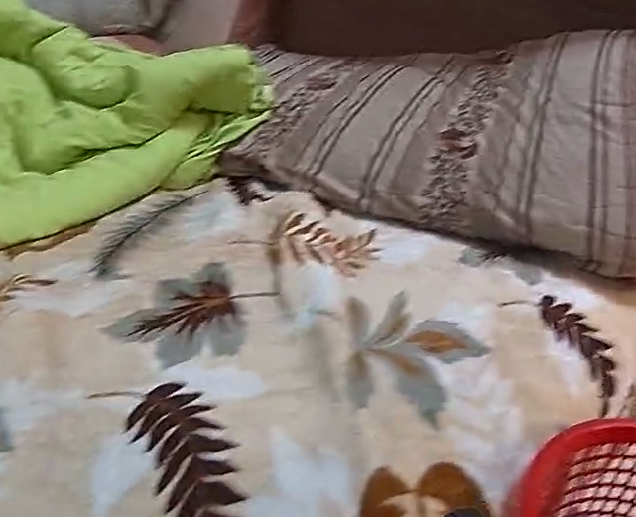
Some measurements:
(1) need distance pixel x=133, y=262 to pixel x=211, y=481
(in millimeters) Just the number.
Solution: 326
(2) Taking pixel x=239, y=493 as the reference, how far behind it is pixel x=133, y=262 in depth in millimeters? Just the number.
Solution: 280
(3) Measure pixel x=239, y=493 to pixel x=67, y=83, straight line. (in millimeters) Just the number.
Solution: 642
